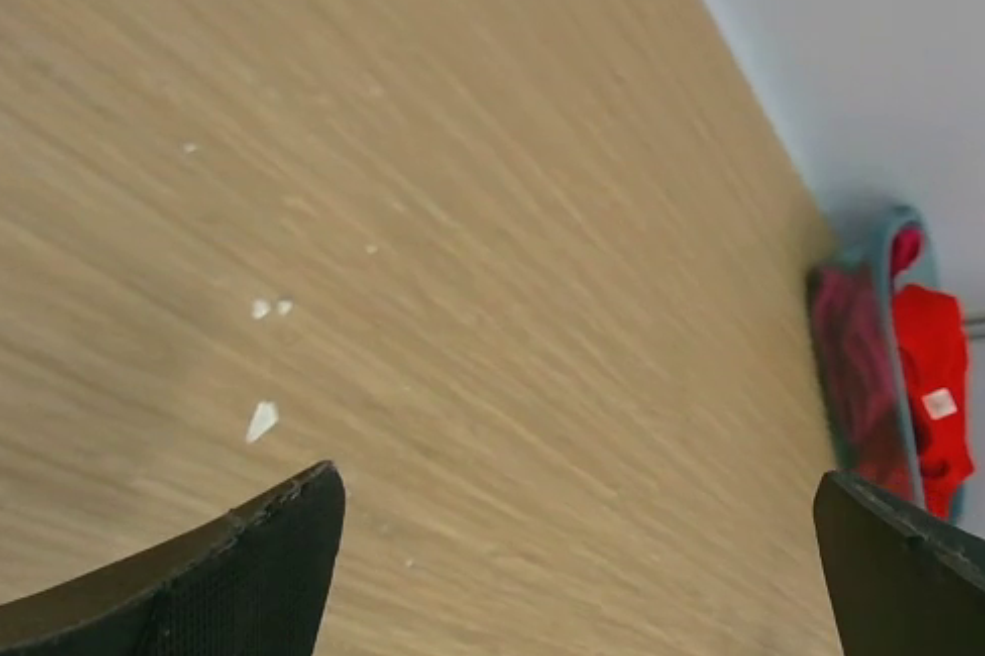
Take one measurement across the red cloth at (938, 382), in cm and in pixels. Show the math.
Real size: about 20.7 cm
Edges: (922, 287), (957, 489)
Size in pixels = sqrt((957 - 922)^2 + (489 - 287)^2) = 205 px
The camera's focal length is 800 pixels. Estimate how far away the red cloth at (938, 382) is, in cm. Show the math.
Depth = focal length * real size / size in pixels = 800 * 20.7 / 205 = 80.8 cm
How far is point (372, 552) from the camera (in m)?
0.324
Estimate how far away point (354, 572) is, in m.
0.315
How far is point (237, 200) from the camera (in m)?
0.287
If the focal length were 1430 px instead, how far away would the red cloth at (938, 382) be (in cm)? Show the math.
Depth = focal length * real size / size in pixels = 1430 * 20.7 / 205 = 144.4 cm
